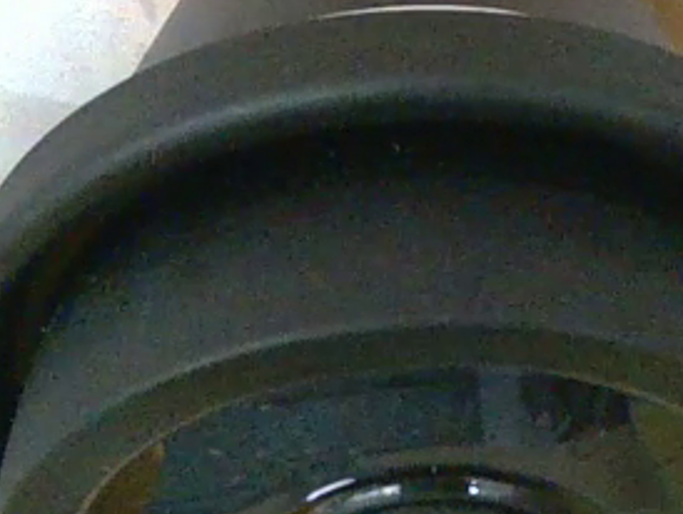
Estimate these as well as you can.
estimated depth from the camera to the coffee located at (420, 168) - 6.9 centimetres.
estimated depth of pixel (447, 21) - 7.0 centimetres.
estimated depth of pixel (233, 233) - 7.0 centimetres.
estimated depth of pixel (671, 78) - 7.1 centimetres.
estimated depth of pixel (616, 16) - 9.5 centimetres.
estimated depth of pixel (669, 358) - 6.3 centimetres.
